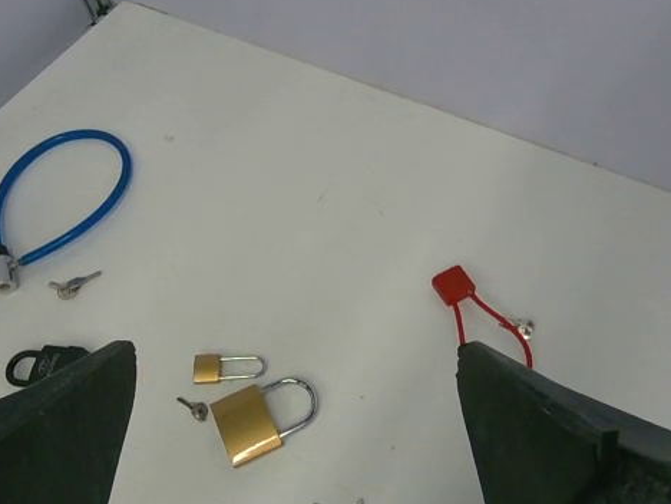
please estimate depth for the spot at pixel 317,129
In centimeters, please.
Looks like 73.7 centimetres.
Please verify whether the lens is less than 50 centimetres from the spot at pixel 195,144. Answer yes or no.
No
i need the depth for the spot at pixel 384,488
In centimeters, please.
Depth: 49.6 centimetres.
